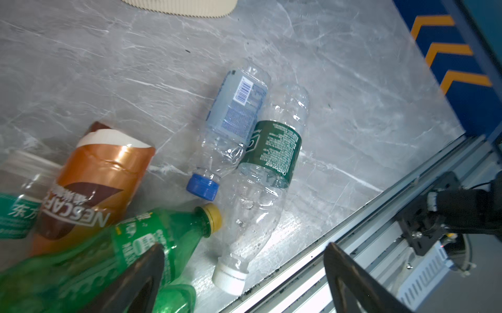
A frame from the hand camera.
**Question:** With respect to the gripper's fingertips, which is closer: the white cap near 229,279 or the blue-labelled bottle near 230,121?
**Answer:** The white cap

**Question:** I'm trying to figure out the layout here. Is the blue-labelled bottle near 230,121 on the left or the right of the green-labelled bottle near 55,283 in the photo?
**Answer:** Right

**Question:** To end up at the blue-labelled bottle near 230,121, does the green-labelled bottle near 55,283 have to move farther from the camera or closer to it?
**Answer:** Farther

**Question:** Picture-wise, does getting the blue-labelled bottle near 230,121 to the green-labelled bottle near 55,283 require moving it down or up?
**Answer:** Down

